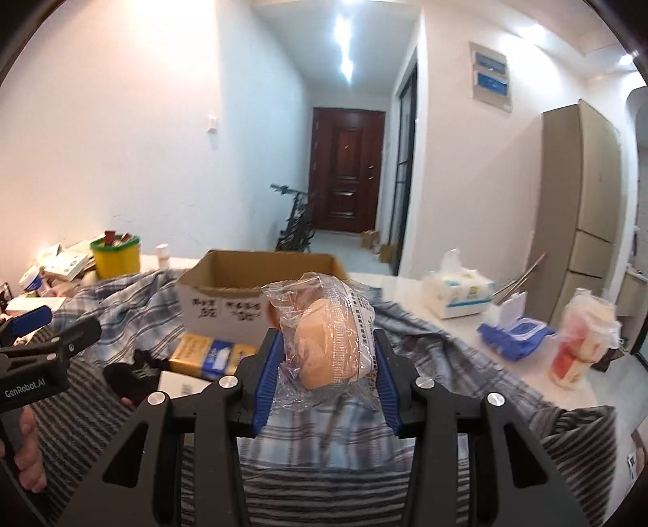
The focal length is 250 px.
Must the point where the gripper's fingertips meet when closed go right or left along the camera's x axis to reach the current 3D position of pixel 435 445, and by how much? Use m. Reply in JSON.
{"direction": "right", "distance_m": 0.027}

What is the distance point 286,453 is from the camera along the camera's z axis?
17.2 cm

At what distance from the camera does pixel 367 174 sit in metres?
3.83

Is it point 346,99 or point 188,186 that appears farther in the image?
point 346,99

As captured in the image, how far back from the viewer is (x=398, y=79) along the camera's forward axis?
221.4 cm

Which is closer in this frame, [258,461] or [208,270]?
[258,461]

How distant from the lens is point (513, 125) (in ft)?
3.55

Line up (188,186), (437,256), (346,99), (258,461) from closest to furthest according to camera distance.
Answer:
(258,461)
(188,186)
(437,256)
(346,99)

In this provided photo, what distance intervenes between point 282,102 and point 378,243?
2269mm

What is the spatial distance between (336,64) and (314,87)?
1006mm

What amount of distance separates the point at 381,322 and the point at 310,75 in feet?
11.94

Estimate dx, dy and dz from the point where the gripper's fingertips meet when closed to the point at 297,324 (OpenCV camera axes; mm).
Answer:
(-13, -11, -12)

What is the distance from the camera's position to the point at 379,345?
0.10 meters

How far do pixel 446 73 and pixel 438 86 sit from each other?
13.6 cm

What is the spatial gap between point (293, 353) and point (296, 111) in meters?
3.34

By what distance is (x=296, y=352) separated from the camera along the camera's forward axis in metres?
0.11

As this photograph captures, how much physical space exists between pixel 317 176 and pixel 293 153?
1082 mm

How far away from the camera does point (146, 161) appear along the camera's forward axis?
0.78 meters

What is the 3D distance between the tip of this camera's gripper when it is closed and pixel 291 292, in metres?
0.03

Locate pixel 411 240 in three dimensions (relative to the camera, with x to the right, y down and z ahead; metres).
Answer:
(0.589, -0.204, 1.584)

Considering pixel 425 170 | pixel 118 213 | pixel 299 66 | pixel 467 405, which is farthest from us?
pixel 299 66

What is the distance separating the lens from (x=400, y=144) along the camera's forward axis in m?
2.63

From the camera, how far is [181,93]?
82.8 cm

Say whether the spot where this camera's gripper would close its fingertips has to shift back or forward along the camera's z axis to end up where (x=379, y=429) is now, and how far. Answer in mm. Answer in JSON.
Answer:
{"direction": "forward", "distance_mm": 52}

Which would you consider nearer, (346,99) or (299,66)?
(299,66)

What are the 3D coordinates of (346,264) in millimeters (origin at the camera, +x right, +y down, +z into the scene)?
(262, -67, 2823)

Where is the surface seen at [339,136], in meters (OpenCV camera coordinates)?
(0.279, -2.204, 3.655)
